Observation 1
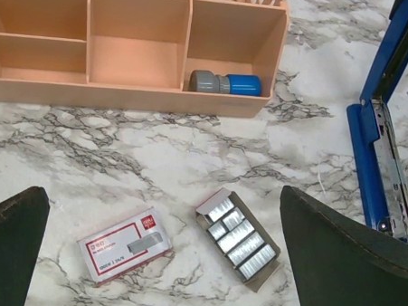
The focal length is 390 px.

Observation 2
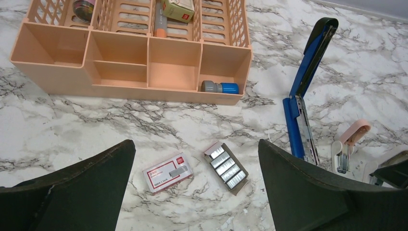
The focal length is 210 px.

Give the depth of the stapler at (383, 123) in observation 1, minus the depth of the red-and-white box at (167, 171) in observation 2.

0.065 m

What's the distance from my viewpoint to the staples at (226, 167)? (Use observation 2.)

around 0.344 m

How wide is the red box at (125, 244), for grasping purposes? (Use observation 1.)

around 0.037 m

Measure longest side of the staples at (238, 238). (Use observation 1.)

around 0.085 m

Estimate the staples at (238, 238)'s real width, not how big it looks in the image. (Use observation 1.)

around 0.044 m

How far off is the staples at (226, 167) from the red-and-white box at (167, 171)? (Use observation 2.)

around 0.096 m

